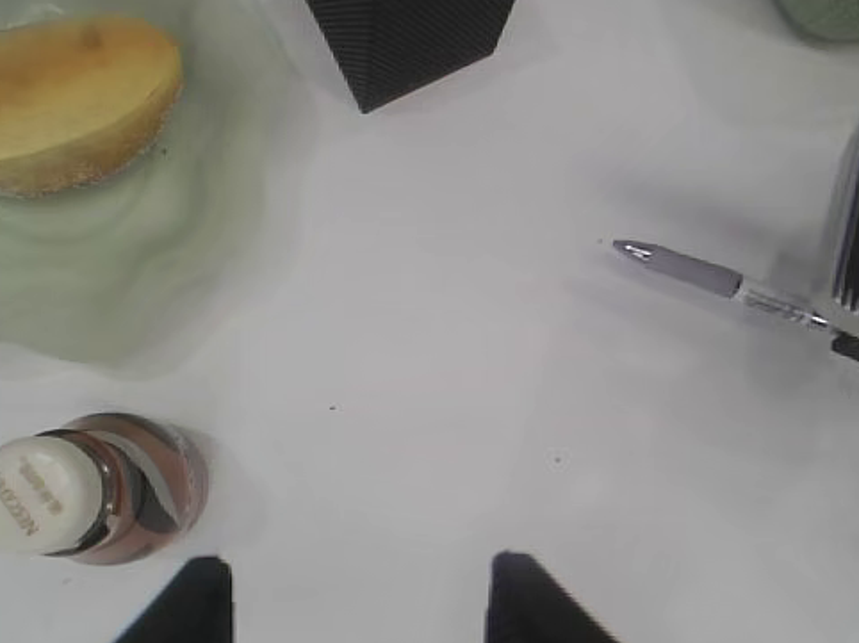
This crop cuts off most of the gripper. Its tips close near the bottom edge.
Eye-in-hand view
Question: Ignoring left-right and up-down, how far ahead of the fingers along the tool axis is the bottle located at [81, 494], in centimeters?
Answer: Something like 11.5 centimeters.

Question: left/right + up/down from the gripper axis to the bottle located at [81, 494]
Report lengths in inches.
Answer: You'd move 3.0 inches to the left and 1.7 inches down.

